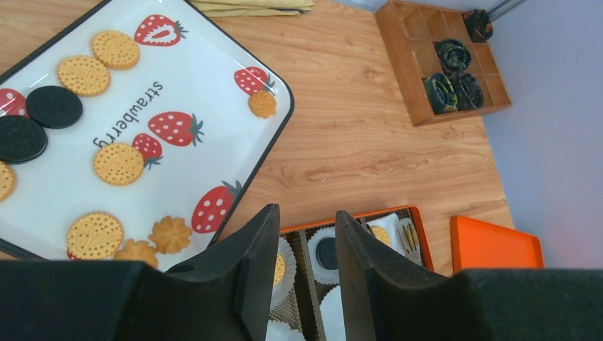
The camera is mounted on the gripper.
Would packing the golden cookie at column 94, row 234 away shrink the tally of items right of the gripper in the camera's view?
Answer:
No.
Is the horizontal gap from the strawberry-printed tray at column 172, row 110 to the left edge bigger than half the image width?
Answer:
No.
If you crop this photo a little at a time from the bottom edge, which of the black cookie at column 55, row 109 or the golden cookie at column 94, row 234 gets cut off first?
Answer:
The golden cookie.
